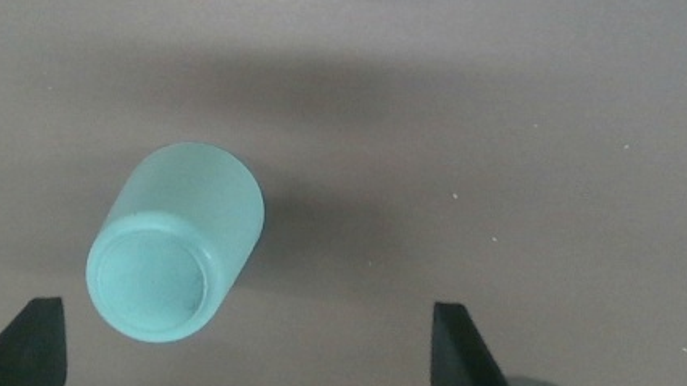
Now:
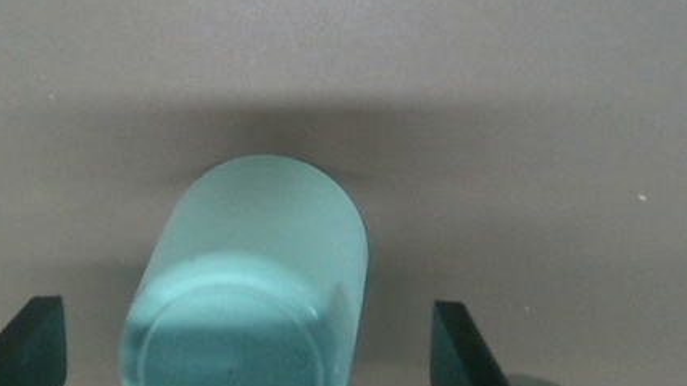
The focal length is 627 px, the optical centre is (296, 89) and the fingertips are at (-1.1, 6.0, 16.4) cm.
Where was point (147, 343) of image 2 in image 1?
[104, 259]
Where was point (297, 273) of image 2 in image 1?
[201, 230]
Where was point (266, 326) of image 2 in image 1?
[179, 259]
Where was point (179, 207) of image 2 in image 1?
[136, 173]
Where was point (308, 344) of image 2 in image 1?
[201, 273]
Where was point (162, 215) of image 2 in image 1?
[125, 174]
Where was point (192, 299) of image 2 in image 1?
[135, 236]
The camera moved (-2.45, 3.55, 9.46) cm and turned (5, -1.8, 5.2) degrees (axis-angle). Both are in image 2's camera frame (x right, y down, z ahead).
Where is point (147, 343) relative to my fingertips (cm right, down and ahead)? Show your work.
Same point in image 1: (104, 259)
Lens distortion: small
Corrected for the turn = (104, 259) rotated by (-5, 1.8, -5.2) degrees = (139, 334)
Shift in y = 334 - 343 = -9 px, too small to triangulate
Depth by eye ~ 14.8 cm
Right of the camera = (x - centre x) * depth / focal length = (147 - 296) * 14.8 / 627 = -3.5 cm
Down from the camera = (y - centre y) * depth / focal length = (343 - 89) * 14.8 / 627 = 6.0 cm
From the fingertips = (right, down, depth) - fingertips = (-3.5, 6.0, 14.8) - (-1.1, 6.0, 16.4) = (-2.4, 0.0, -1.6) cm
Between the fingers? maybe
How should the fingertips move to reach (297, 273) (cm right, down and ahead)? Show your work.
Same point in image 1: (201, 230)
Lens distortion: small
Corrected for the turn = (201, 230) rotated by (-5, 1.8, -5.2) degrees = (235, 295)
Shift in x = 235 - 297 = -62 px
Pixels from centre = 235 - 296 = -61 px
Depth = (focal length * move right - pixels from centre * move ahead) / shift = (627 * (-2.45) - (-61) * 9.46) / (-62) = (-1536.15 - (-577.06)) / (-62) = -959.09 / (-62) = 15.5 cm
Right of the camera = (x - centre x) * depth / focal length = (297 - 296) * 15.5 / 627 = 0.0 cm
Down from the camera = (y - centre y) * depth / focal length = (273 - 89) * 15.5 / 627 = 4.5 cm
From the fingertips = (right, down, depth) - fingertips = (0.0, 4.5, 15.5) - (-1.1, 6.0, 16.4) = (1.1, -1.5, -0.9) cm
Between the fingers? maybe
